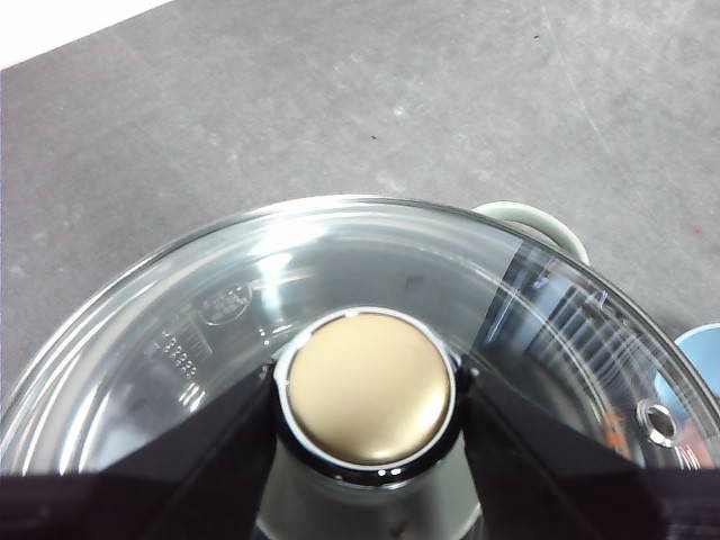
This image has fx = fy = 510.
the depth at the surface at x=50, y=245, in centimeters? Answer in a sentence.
Relative to the camera, the surface at x=50, y=245 sits at a depth of 39.0 centimeters.
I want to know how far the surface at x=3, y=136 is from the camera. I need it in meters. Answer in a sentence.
From the viewpoint of this photo, the surface at x=3, y=136 is 0.449 meters away.
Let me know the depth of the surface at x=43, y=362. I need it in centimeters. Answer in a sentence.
From the viewpoint of this photo, the surface at x=43, y=362 is 17.5 centimeters away.
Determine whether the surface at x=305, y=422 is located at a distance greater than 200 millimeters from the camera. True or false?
false
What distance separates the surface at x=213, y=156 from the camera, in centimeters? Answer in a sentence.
In this image, the depth of the surface at x=213, y=156 is roughly 43.4 centimeters.
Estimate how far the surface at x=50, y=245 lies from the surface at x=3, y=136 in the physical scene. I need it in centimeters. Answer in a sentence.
The 3D distance between the surface at x=3, y=136 and the surface at x=50, y=245 comes to 13.9 centimeters.
